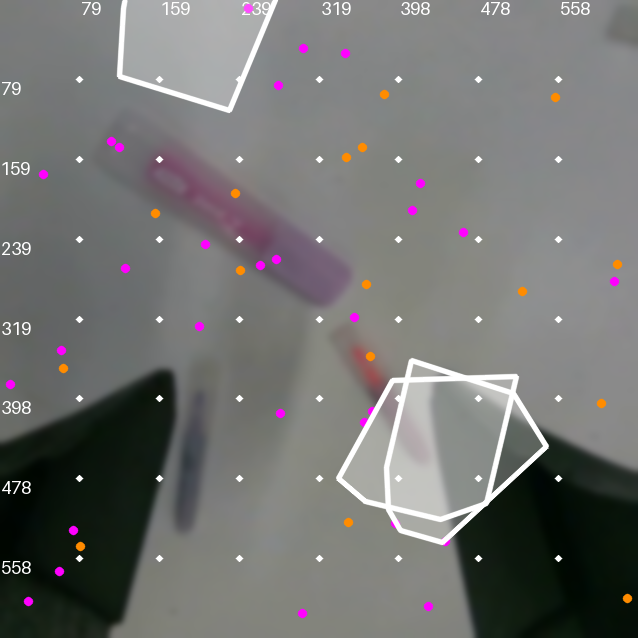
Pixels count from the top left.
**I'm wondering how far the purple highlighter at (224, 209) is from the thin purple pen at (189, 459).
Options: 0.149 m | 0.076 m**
0.149 m

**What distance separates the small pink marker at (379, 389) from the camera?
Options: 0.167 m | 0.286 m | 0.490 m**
0.286 m

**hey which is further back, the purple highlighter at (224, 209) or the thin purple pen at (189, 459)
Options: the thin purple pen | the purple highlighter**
the thin purple pen

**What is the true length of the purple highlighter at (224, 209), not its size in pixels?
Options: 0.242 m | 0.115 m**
0.115 m

